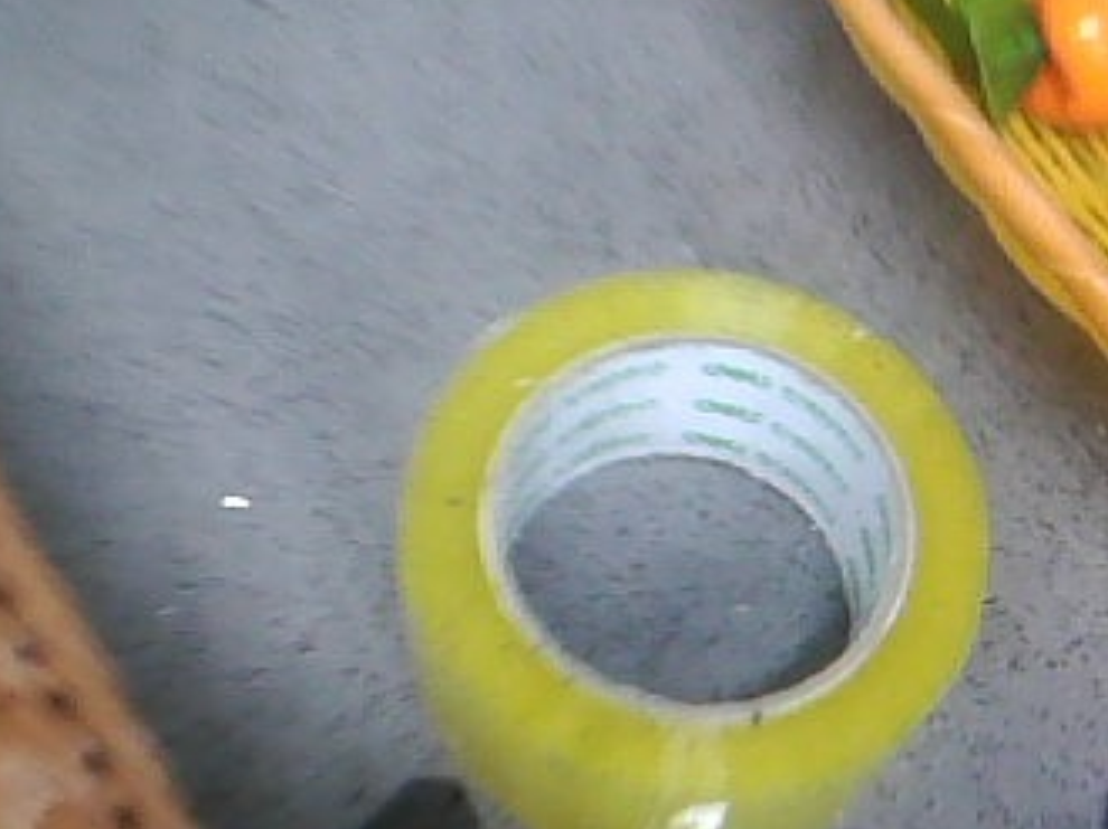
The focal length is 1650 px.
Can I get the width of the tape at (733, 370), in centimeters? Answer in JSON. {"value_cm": 10.8}
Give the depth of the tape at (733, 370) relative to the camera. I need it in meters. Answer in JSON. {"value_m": 0.333}
